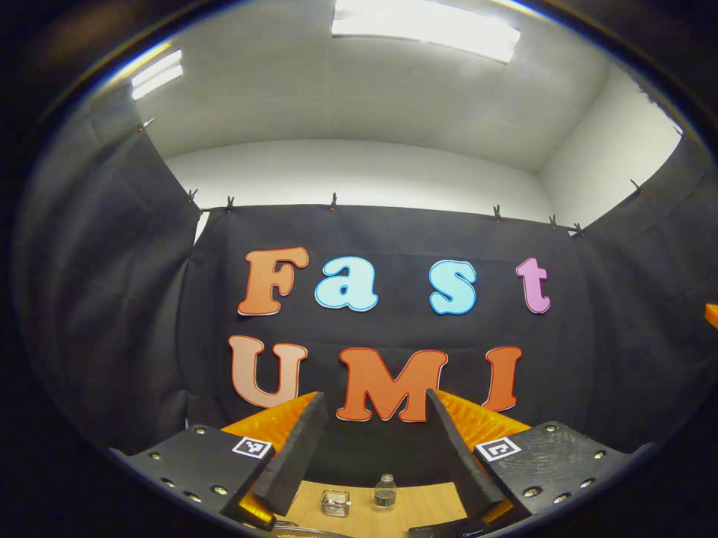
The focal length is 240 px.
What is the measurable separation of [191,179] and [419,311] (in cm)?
221.1

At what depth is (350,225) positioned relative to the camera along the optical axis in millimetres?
895

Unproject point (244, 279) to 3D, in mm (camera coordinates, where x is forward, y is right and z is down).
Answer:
(856, -448, 43)

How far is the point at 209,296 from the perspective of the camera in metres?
0.852

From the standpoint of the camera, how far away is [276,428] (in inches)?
3.63

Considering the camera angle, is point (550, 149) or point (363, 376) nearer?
point (363, 376)

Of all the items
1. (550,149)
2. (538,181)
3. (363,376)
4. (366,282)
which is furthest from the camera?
(538,181)

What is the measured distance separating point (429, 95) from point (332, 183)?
1.152 metres

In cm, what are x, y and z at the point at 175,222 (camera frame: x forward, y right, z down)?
(77.7, -78.2, -22.7)

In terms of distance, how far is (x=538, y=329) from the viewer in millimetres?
679

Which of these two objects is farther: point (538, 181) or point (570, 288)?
point (538, 181)

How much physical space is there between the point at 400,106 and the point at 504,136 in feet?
3.498

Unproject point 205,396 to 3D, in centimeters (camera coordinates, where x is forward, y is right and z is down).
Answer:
(60.7, -56.0, 50.8)

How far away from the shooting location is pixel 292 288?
0.823 metres

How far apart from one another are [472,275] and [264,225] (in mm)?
848

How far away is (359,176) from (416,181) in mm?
457

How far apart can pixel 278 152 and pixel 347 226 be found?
1.431m

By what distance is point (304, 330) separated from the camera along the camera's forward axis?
750 millimetres

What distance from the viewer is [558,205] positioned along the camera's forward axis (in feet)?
5.734

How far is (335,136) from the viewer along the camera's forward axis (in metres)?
1.894

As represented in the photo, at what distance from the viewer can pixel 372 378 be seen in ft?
2.143

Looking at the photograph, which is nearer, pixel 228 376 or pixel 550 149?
pixel 228 376

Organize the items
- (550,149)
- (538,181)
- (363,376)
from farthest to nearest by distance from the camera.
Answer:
1. (538,181)
2. (550,149)
3. (363,376)
